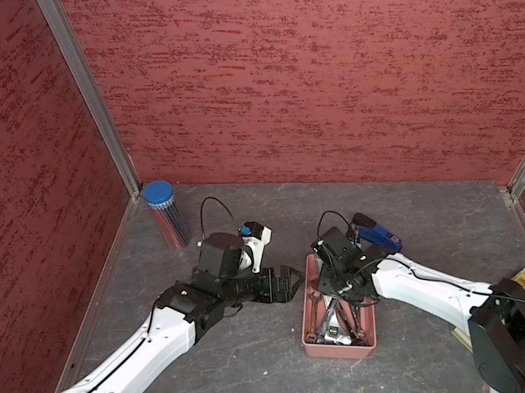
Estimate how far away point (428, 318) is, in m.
0.958
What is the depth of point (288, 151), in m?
1.165
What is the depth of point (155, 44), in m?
0.922
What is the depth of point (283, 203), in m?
1.204
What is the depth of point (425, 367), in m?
0.887
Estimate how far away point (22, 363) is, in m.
0.794
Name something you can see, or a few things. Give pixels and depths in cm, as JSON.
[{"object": "blue capped pencil tube", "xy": [158, 195], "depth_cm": 93.7}]
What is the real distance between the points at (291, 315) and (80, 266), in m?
0.543
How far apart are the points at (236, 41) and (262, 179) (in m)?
0.445
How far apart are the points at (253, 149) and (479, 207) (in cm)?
69.1
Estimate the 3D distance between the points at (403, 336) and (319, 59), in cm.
68.4
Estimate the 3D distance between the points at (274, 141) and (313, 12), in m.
0.374
